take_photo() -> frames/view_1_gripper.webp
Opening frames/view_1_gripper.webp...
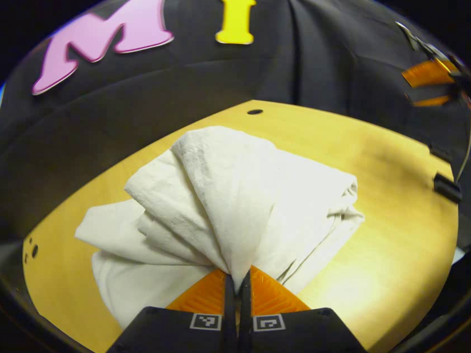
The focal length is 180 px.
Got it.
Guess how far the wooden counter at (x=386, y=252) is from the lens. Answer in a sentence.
The distance between the lens and the wooden counter at (x=386, y=252) is 0.131 m.
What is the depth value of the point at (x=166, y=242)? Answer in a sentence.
The point at (x=166, y=242) lies at roughly 0.116 m from the camera.
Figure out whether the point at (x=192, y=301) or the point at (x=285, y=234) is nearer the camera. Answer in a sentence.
Looking at the point at (x=285, y=234) and the point at (x=192, y=301), what sits nearer the lens is the point at (x=192, y=301).
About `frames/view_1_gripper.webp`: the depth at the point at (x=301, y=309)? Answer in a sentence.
The point at (x=301, y=309) lies at roughly 0.061 m from the camera.
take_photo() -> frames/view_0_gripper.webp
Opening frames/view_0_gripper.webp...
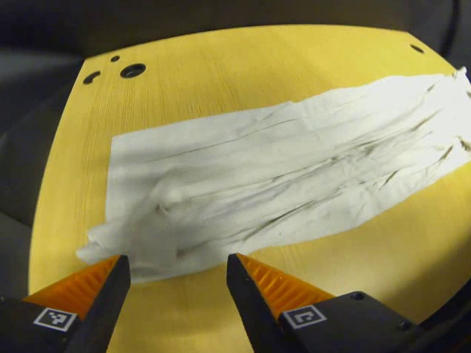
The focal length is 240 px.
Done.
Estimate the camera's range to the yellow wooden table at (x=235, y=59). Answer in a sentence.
The depth at the yellow wooden table at (x=235, y=59) is 0.396 m.
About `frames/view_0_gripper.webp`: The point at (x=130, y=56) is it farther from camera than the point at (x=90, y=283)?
yes
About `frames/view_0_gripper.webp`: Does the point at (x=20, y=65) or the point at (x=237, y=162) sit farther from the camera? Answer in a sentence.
Out of the point at (x=20, y=65) and the point at (x=237, y=162), the one further from the camera is the point at (x=20, y=65).
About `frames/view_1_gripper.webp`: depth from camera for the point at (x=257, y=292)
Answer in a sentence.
The camera is separated from the point at (x=257, y=292) by 0.082 m.
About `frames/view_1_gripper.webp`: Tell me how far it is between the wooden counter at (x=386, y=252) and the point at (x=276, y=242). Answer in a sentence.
The Euclidean distance from the wooden counter at (x=386, y=252) to the point at (x=276, y=242) measures 0.142 m.
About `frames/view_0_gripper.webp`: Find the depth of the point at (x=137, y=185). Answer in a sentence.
The depth of the point at (x=137, y=185) is 0.249 m.
